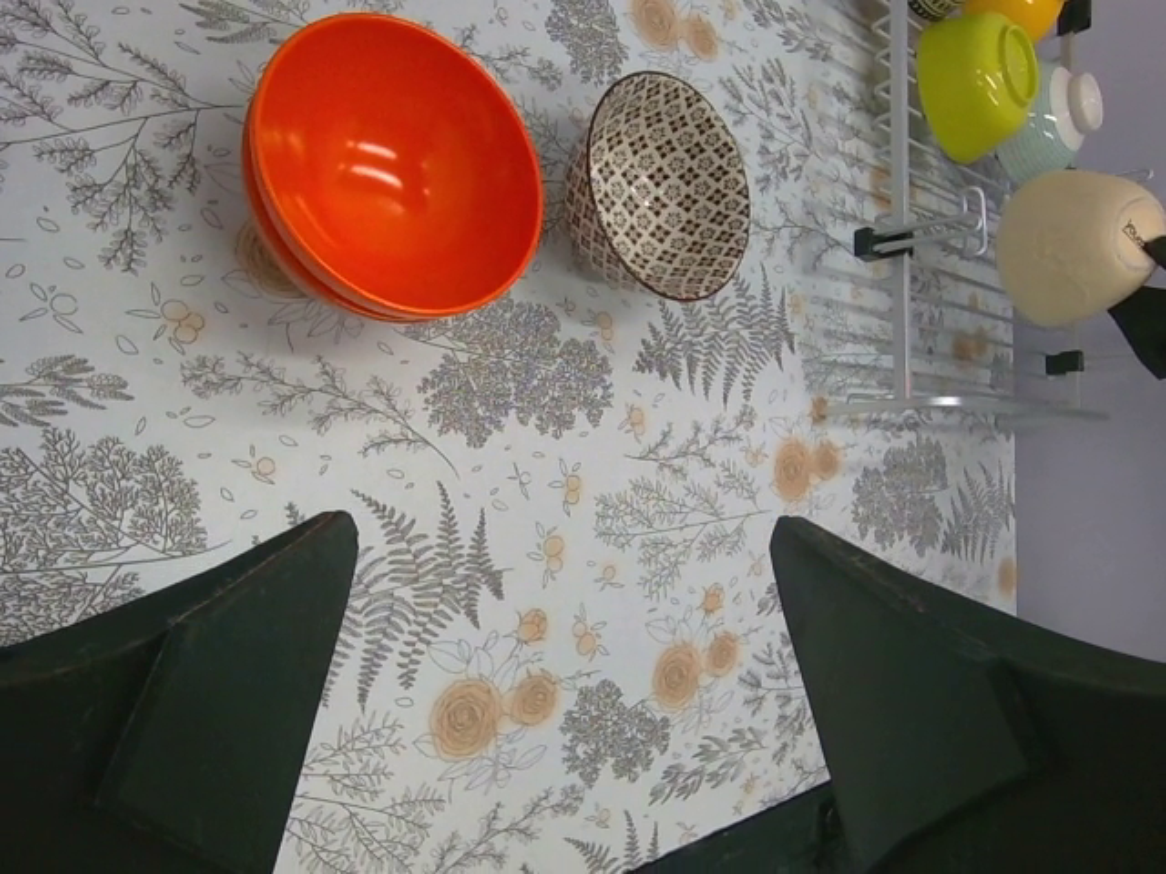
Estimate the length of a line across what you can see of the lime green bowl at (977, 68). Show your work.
Actual size ≈ 9.2 cm
Opposite edges: (920, 100), (1037, 71)
Apparent size = √((1037 − 920)² + (100 − 71)²) = 121 px
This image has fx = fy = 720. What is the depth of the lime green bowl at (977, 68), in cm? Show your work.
Distance = focal length × actual size / apparent size = 720 × 9.2 / 121 = 54.7 cm
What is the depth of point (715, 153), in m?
0.398
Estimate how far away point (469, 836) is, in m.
0.358
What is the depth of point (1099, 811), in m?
0.060
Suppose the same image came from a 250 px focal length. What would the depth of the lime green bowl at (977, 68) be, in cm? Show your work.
Distance = focal length × actual size / apparent size = 250 × 9.2 / 121 = 19.0 cm
